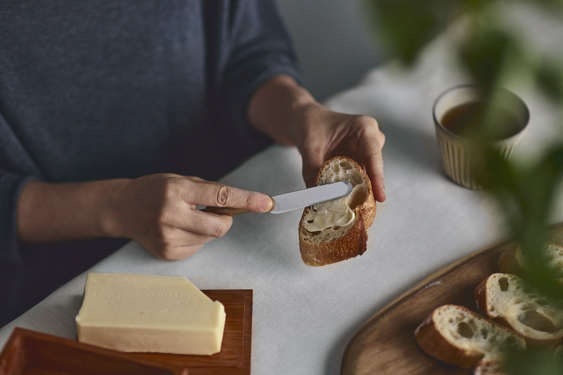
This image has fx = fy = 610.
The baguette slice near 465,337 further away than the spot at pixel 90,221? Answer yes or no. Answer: no
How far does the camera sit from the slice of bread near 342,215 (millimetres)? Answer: About 537 millimetres from the camera.
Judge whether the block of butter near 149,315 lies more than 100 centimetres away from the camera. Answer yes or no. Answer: no
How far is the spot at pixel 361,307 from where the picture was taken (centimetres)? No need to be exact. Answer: It's 53 centimetres away.
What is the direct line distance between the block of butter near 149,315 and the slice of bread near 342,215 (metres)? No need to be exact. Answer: Approximately 0.18 metres.
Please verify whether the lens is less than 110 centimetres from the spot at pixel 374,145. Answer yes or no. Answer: yes
